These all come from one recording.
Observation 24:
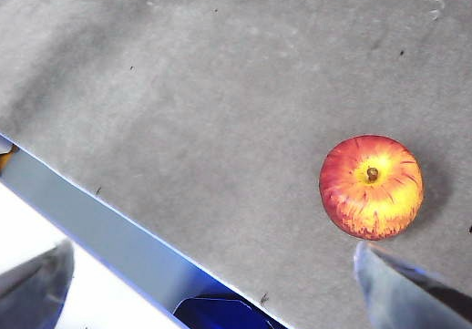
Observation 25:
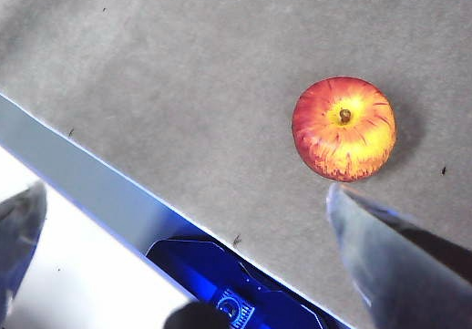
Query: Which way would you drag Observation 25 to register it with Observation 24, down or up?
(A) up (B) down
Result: B
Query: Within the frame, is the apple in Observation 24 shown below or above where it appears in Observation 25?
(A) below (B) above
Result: A
